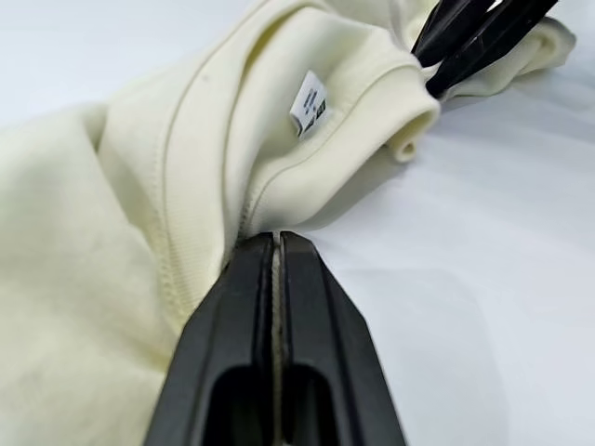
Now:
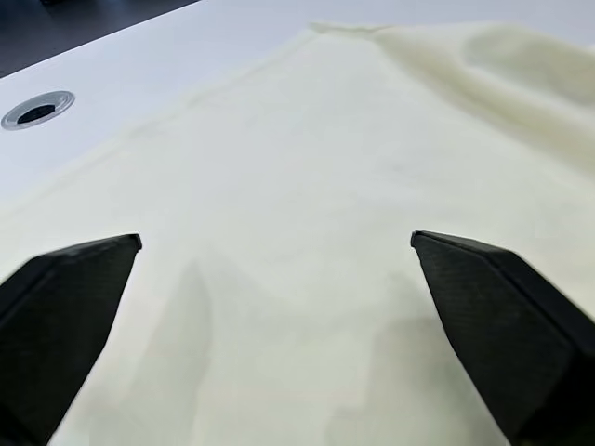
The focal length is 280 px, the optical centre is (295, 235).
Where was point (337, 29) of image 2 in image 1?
out of view
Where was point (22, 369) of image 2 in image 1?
on the gripper
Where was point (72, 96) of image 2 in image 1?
out of view
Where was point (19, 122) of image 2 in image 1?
out of view
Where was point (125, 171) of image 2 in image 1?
out of view
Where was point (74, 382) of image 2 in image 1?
on the gripper
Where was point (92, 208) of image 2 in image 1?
out of view
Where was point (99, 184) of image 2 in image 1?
out of view
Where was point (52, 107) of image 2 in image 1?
out of view
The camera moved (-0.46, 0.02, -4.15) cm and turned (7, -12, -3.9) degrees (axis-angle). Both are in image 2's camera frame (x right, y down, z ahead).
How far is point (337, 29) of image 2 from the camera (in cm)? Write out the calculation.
In image 1: out of view, so can't triangulate
Estimated depth ≈ 29.0 cm
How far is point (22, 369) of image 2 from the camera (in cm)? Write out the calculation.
In image 1: it moves with the camera, so can't triangulate
Estimated depth ≈ 5.3 cm
